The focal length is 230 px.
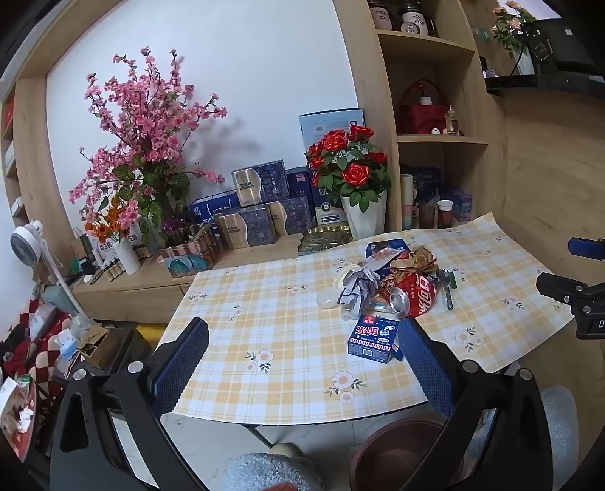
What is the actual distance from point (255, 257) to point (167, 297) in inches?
18.15

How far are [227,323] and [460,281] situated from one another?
2.081 feet

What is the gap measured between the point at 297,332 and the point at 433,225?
70.4 centimetres

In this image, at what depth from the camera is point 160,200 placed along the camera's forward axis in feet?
3.131

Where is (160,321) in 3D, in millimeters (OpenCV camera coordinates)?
(-723, 364, 1006)

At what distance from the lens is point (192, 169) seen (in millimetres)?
1036

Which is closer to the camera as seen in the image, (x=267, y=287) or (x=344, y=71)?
(x=267, y=287)

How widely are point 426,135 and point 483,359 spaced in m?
0.669

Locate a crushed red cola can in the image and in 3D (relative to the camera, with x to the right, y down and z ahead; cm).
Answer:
(416,293), at (25.3, 9.3, 46.1)

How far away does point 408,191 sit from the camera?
749 mm

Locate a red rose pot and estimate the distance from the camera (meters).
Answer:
(350, 166), 0.665 meters

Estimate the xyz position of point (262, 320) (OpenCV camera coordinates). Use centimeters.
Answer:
(-9.6, 17.2, 55.2)

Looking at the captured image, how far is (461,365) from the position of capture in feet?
0.215

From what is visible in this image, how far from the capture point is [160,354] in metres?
0.074

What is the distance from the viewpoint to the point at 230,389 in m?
0.388

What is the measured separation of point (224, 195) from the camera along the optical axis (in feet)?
3.349

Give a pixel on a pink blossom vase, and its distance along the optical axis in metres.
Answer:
(148, 125), 0.649 metres

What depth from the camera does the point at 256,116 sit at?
0.924m

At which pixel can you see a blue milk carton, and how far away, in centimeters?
[373,338], 39.9 centimeters

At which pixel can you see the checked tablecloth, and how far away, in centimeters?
(265, 310), 58.6 centimeters

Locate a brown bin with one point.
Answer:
[397, 450]

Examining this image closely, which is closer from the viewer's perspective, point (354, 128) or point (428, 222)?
point (354, 128)

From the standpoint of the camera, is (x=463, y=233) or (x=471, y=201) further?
(x=471, y=201)
